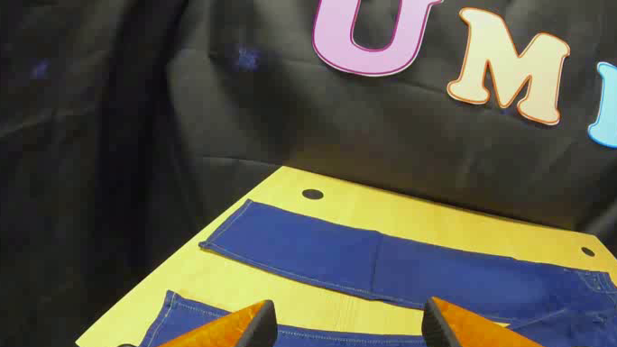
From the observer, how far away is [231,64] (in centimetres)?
80.7

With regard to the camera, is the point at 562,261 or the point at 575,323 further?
the point at 562,261

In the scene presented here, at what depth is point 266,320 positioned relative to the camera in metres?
0.122

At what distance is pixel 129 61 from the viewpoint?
0.661 m

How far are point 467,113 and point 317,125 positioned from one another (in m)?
0.419

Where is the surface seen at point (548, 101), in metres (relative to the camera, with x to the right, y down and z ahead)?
(0.658, -0.247, 0.577)

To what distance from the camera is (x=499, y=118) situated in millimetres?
640

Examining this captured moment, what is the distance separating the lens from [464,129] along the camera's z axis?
0.683m

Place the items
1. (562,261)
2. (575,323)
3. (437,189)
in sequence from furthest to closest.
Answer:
(437,189)
(562,261)
(575,323)

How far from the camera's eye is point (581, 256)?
50.5cm

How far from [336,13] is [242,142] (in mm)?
519

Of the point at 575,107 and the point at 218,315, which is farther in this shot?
the point at 575,107

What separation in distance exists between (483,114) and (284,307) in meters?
0.700

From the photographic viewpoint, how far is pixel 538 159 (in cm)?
63.4

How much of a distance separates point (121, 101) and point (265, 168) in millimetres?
524

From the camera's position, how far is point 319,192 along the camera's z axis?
758mm

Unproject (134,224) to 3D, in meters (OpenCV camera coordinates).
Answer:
(-0.634, 0.195, 0.890)
